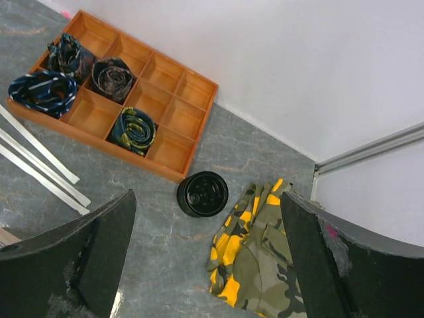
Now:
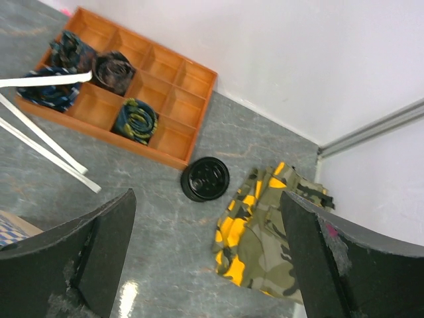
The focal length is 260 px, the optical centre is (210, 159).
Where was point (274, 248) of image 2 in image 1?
[270, 268]
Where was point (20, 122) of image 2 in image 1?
[10, 126]
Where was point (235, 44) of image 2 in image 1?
[239, 57]
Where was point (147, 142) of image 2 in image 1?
[144, 153]
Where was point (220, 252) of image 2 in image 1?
[215, 270]
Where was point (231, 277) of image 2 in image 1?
[225, 298]
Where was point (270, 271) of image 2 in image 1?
[266, 292]
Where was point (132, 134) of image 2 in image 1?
[129, 144]
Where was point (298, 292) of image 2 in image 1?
[293, 314]
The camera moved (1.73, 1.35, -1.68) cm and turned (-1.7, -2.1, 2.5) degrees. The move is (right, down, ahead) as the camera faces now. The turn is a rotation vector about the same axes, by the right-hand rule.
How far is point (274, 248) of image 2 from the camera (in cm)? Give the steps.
Match in image 1: (270, 268)
Lens distortion: small
Corrected for the turn = (270, 268) rotated by (1.7, 2.1, -2.5) degrees = (284, 257)
Disparity in x = 284 − 274 = 10 px
Pixels from centre = 284 − 210 = 74 px
Depth = (focal length × move right − pixels from centre × move ahead) ÷ disparity = (260 × 1.73 − 74 × (-1.68)) ÷ 10 = (449.8 − (-124.32)) ÷ 10 = 574.12 ÷ 10 = 57.4 cm
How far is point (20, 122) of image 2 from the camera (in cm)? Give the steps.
Match in image 1: (10, 126)
Lens distortion: small
Corrected for the turn = (10, 126) rotated by (1.7, 2.1, -2.5) degrees = (23, 127)
Disparity in y = 127 − 122 = 5 px, too small to triangulate
Depth by eye ≈ 50.3 cm
